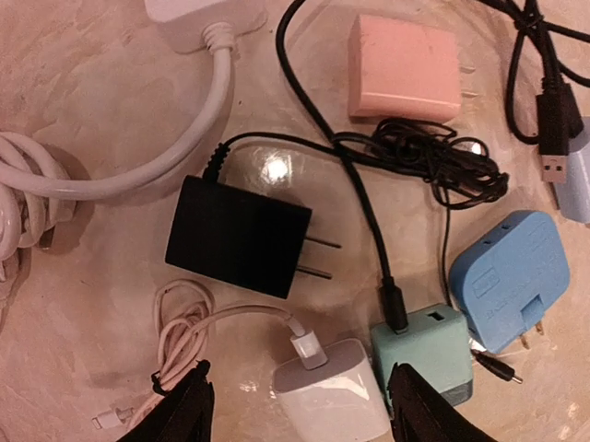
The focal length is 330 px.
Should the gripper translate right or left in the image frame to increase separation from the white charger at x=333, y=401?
left
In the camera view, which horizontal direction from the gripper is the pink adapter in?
right
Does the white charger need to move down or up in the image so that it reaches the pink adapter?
up
